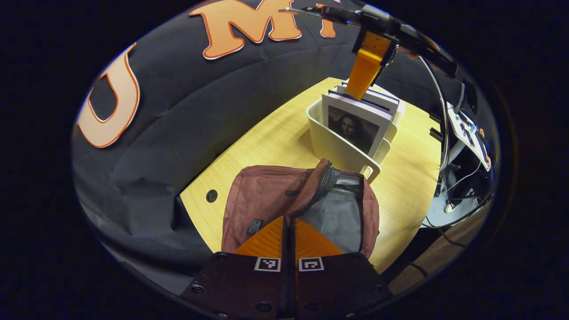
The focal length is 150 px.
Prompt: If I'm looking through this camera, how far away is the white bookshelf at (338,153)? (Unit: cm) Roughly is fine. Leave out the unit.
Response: 36

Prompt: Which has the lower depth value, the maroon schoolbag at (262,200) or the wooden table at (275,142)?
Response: maroon schoolbag

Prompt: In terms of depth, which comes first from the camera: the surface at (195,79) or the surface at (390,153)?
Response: surface at (195,79)

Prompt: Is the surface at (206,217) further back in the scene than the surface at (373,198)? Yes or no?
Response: yes

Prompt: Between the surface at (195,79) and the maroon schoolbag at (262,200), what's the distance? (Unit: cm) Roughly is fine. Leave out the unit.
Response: 41

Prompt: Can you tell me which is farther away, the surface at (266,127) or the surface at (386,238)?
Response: surface at (266,127)

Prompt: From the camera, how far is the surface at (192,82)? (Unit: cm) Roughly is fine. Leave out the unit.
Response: 26

